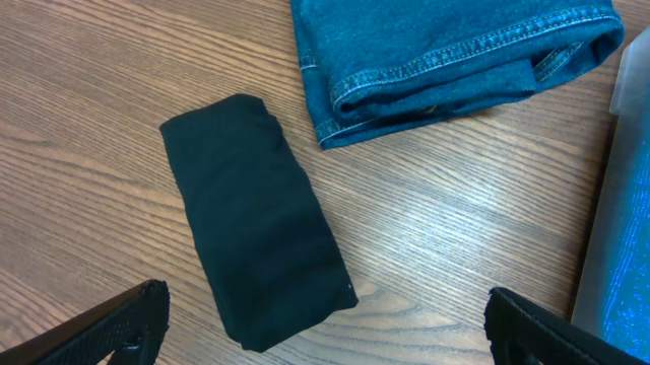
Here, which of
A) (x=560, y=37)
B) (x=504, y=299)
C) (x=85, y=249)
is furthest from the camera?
(x=85, y=249)

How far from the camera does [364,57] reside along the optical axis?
22.2 centimetres

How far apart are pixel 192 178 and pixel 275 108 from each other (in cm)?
9.4

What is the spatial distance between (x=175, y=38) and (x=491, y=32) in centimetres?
27.9

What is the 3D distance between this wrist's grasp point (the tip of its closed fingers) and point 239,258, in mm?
160

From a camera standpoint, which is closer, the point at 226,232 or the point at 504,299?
the point at 504,299

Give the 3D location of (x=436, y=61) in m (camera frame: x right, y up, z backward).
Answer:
(0.071, 0.079, -0.212)

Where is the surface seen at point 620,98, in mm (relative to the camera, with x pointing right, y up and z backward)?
(229, 66, -254)

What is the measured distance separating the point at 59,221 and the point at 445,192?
340mm

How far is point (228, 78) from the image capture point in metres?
0.305

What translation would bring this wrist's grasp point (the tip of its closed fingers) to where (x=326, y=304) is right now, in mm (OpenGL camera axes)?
(1, -51, -133)

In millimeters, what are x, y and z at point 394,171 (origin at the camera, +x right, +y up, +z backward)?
(56, 9, -273)

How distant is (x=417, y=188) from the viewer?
268 millimetres

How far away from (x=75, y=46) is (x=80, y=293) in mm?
242

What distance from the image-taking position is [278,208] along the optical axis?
247 millimetres

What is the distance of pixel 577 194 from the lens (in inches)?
10.03

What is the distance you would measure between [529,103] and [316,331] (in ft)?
0.831

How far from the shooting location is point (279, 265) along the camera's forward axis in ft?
0.772

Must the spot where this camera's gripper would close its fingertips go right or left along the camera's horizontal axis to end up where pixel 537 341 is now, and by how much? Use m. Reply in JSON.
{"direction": "right", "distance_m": 0.048}

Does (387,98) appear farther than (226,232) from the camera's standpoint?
No

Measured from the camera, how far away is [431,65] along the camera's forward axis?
0.212 metres

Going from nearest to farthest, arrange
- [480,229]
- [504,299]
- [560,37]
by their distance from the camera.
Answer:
[504,299], [560,37], [480,229]

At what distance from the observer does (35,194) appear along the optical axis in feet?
0.996

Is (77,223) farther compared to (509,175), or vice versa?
(77,223)

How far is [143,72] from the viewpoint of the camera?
12.42 inches

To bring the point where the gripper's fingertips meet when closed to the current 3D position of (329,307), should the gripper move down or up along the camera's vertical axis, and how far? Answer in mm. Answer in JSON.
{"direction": "down", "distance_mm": 53}

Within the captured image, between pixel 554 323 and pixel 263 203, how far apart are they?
20.3cm
